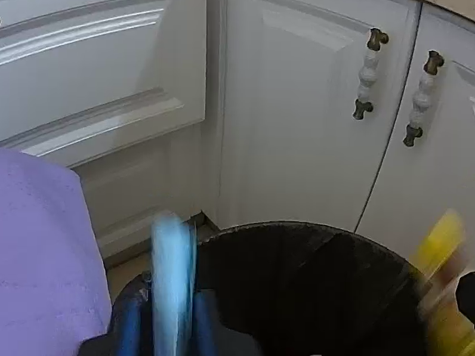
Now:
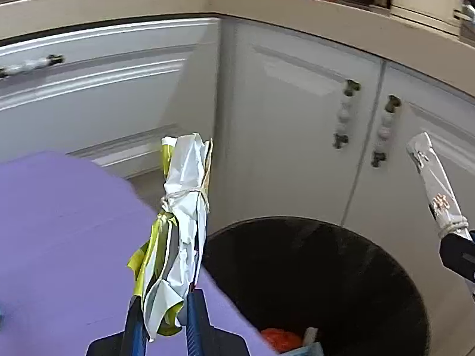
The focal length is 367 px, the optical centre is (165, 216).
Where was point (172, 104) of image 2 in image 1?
[151, 65]
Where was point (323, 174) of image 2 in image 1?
[339, 150]
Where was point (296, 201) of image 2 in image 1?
[307, 182]
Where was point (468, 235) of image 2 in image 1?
moved
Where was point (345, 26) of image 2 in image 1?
out of view
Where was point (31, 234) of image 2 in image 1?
out of view
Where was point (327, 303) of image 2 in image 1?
[340, 333]
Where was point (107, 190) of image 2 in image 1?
[9, 203]
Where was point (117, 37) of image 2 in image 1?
out of view
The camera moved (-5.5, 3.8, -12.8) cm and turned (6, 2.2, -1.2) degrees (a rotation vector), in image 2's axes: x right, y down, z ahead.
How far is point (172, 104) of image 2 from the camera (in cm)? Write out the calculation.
Same point in image 1: (151, 65)
Lens distortion: too large to triangulate
Depth by eye: about 70.3 cm
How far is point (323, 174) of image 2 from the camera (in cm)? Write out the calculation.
Same point in image 1: (339, 150)
Lens distortion: too large to triangulate
Depth by eye: about 61.6 cm
